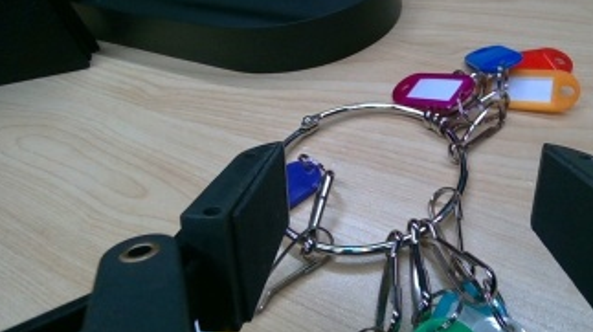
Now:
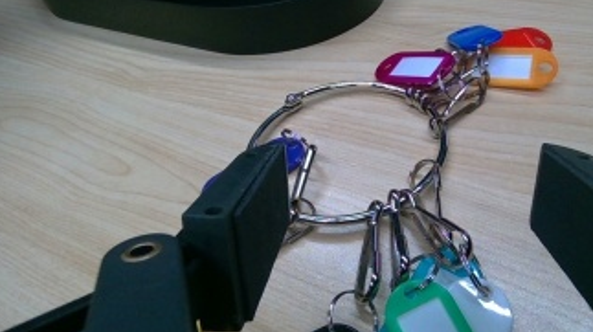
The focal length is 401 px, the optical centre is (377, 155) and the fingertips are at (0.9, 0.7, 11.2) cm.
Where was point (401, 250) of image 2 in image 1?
[422, 285]
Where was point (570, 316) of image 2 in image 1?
out of view
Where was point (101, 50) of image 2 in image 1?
[118, 67]
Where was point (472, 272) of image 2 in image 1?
[496, 309]
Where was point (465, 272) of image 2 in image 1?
[489, 310]
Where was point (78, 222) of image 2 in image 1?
[93, 247]
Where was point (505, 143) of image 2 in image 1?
[527, 170]
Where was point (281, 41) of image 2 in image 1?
[298, 59]
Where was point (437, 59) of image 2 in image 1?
[457, 82]
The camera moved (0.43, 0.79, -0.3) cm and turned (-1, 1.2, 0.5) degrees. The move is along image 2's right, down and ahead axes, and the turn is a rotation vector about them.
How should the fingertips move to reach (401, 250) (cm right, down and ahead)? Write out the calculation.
Same point in image 1: (422, 285)
Lens distortion: small
Corrected for the turn = (422, 285) rotated by (1, -1.2, -0.5) degrees = (414, 277)
Disparity in y = 277 - 250 = 27 px
Pixels from centre = 277 - 155 = 122 px
Depth = (focal length * move down - pixels from centre * move ahead) / disparity = (401 * 0.79 - 122 * (-0.3)) / 27 = (316.79 - (-36.6)) / 27 = 353.39 / 27 = 13.1 cm
Right of the camera = (x - centre x) * depth / focal length = (401 - 377) * 13.1 / 401 = 0.8 cm
Down from the camera = (y - centre y) * depth / focal length = (250 - 155) * 13.1 / 401 = 3.1 cm
From the fingertips = (right, down, depth) - fingertips = (0.8, 3.1, 13.1) - (0.9, 0.7, 11.2) = (-0.1, 2.4, 1.9) cm
Between the fingers? no
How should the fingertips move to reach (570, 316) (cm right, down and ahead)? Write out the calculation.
Same point in image 1: out of view, so can't triangulate
Depth by eye: about 12.1 cm
Right of the camera = (x - centre x) * depth / focal length = (570 - 377) * 12.1 / 401 = 5.8 cm
Down from the camera = (y - centre y) * depth / focal length = (316 - 155) * 12.1 / 401 = 4.9 cm
From the fingertips = (right, down, depth) - fingertips = (5.8, 4.9, 12.1) - (0.9, 0.7, 11.2) = (4.9, 4.2, 0.9) cm
Between the fingers? no
